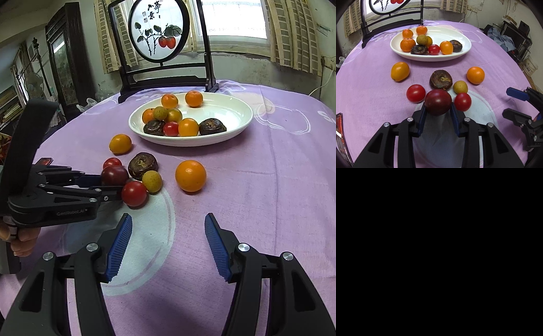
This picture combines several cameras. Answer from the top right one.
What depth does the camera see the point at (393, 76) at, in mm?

The camera is 131 mm from the point at (393, 76).

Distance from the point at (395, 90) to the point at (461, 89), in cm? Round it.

About 12 cm, straight-line.

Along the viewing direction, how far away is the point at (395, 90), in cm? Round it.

Around 14 cm.

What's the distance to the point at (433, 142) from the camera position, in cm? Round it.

It's roughly 10 cm from the lens.

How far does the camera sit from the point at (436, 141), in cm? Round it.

Approximately 10 cm.

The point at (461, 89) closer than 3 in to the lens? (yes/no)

no

